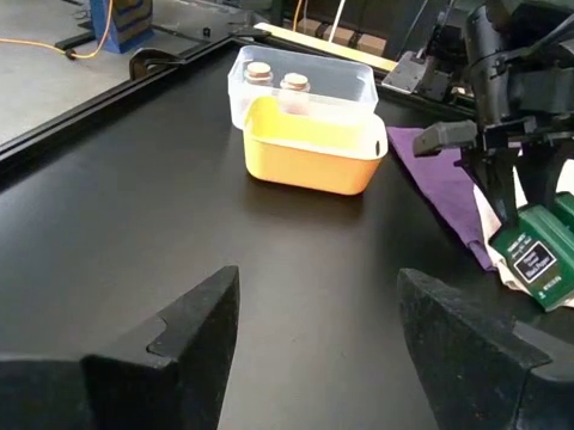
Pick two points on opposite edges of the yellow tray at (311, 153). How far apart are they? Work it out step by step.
True size ≈ 14.2 cm
Opposite edges: (244, 134), (382, 158)
Size in pixels = sqrt((382 - 244)^2 + (158 - 134)^2) = 140 px
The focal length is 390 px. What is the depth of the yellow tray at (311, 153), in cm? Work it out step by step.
Depth = focal length * true size / size in pixels = 390 * 14.2 / 140 = 39.6 cm
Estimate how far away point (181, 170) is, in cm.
43.4
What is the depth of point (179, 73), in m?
0.589
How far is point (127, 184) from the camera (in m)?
0.405
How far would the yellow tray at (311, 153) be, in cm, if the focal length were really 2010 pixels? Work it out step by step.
Depth = focal length * true size / size in pixels = 2010 * 14.2 / 140 = 203.9 cm
